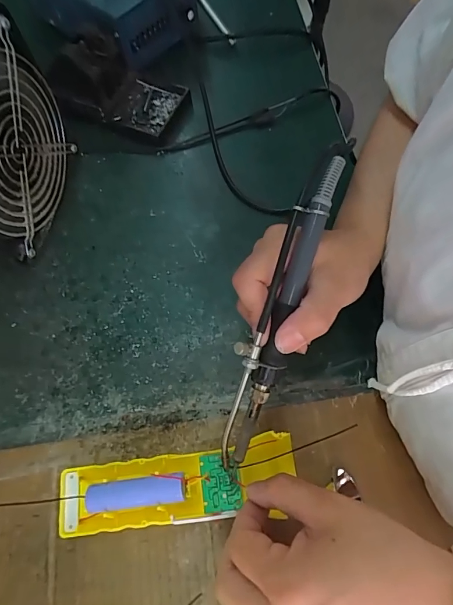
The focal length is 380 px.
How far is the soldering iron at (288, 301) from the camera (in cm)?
23.3
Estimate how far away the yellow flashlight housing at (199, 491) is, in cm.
25.3
